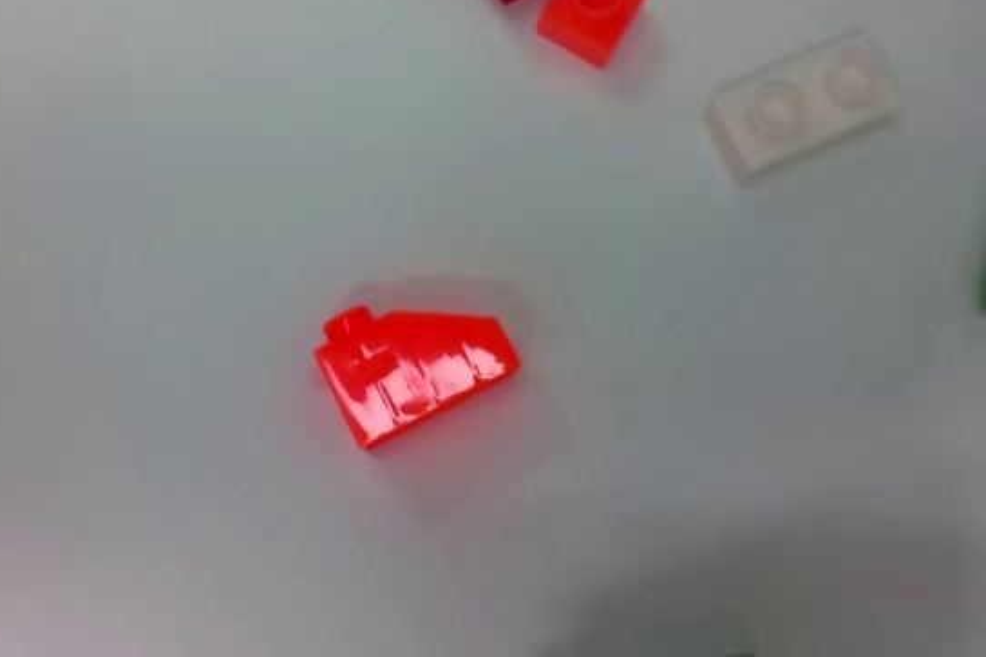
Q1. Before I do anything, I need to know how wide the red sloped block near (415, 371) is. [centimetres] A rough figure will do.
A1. 2

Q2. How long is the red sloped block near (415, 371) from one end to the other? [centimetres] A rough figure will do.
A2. 3

